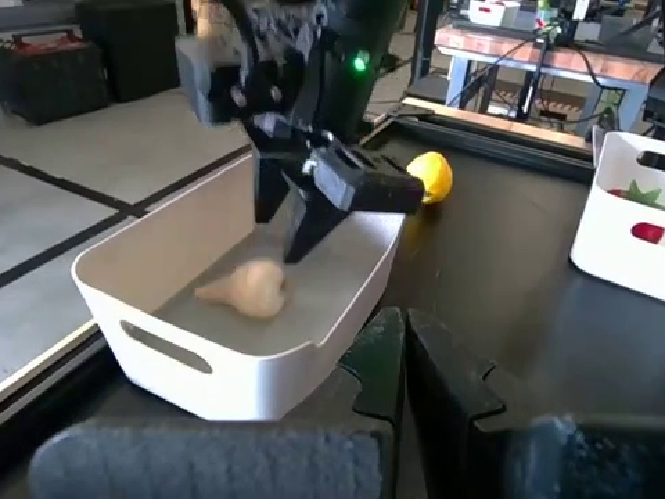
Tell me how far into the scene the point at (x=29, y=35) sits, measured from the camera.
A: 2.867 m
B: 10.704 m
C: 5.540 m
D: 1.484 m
A
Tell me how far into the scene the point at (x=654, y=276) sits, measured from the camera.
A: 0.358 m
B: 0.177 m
A
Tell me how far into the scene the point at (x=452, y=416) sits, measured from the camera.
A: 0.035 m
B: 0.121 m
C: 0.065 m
C
